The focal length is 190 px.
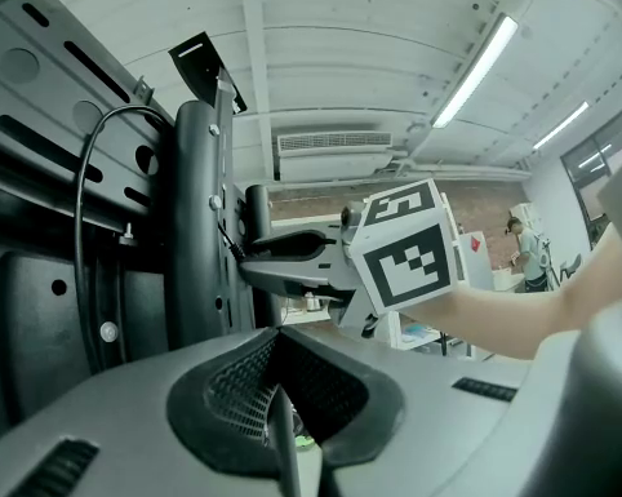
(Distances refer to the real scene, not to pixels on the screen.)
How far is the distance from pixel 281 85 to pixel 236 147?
2.976ft

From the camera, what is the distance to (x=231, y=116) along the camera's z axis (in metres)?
0.356

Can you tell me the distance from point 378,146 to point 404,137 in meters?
0.702

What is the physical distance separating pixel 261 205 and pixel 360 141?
199.3cm

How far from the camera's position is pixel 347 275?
156 millimetres

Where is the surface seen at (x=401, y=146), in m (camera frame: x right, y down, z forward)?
(1.343, -1.419, 2.528)

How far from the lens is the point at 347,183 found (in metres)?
2.600

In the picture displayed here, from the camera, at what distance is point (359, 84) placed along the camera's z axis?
147.9cm

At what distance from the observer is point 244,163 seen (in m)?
2.235

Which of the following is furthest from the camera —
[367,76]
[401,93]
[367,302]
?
[401,93]

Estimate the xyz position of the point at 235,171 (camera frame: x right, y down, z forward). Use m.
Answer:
(-0.980, -1.028, 2.325)

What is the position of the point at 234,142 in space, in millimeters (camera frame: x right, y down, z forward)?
(-831, -1187, 1880)

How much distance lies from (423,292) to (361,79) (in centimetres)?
205.6

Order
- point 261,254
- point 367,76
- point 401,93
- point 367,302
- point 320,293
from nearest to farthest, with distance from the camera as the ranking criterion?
point 367,302 < point 320,293 < point 261,254 < point 367,76 < point 401,93

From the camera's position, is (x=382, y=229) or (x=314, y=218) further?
(x=314, y=218)

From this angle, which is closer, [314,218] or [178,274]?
[178,274]

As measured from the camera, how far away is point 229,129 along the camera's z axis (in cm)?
33.5

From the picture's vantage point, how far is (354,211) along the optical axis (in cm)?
17.4

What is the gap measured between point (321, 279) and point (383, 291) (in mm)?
48

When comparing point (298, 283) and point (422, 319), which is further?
point (422, 319)

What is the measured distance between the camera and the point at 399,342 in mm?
1674

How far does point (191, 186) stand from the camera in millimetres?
145

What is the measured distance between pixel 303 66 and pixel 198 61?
1.384 meters
